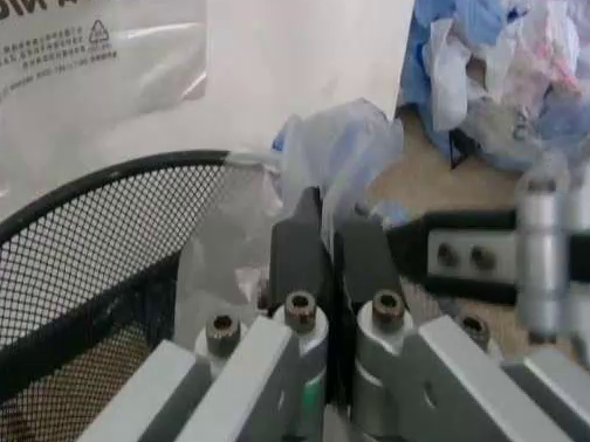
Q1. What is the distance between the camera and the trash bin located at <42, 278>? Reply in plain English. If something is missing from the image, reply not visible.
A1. Around 38.5cm.

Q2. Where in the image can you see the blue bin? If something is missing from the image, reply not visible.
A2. not visible

